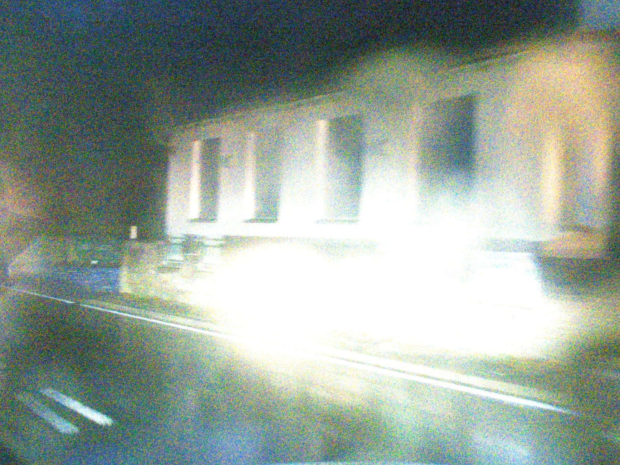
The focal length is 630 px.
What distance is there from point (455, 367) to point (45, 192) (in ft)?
100

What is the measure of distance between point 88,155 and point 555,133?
28.7 m

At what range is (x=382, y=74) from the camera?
10.2 m

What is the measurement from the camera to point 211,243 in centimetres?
1464

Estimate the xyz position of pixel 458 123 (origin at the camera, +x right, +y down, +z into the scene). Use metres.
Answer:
(2.30, -1.61, 9.74)

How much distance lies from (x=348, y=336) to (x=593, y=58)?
517 centimetres

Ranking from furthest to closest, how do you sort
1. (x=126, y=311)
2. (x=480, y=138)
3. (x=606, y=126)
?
(x=126, y=311) > (x=480, y=138) > (x=606, y=126)

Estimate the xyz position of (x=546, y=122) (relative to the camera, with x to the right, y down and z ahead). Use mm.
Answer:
(3151, -1388, 8351)

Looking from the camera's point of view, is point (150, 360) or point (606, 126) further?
point (150, 360)

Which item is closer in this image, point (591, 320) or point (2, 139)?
point (591, 320)

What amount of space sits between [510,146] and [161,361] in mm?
8829

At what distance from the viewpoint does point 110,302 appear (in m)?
14.0

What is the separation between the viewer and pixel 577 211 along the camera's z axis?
9.21 meters

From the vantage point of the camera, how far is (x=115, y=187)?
33.3 m

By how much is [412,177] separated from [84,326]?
25935 mm

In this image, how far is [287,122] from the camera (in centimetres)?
1268

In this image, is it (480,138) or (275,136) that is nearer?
(480,138)

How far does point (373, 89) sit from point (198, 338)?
577cm

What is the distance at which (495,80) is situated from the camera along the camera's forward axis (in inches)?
354

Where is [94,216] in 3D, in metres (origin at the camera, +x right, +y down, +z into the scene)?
(-10.25, -0.74, 30.33)

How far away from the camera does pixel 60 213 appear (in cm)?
3216

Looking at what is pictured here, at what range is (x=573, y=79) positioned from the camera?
8592 millimetres

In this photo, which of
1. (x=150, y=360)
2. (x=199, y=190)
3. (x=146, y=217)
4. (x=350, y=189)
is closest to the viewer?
(x=350, y=189)
